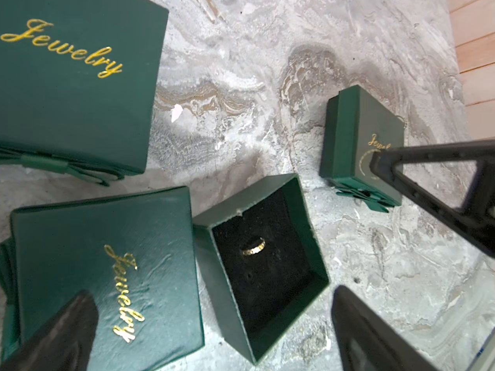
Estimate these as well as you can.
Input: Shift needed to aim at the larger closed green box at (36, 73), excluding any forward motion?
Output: Left: 71 millimeters, then up: 67 millimeters
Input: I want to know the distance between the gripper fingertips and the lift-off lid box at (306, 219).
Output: 114 millimeters
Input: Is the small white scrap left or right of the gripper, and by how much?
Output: Left: 25 millimeters
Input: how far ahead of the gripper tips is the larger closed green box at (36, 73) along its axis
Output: 44 millimeters
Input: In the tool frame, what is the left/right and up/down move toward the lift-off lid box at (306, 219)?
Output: Right: 66 millimeters, then down: 38 millimeters
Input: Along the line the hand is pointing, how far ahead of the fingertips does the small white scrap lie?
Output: 106 millimeters
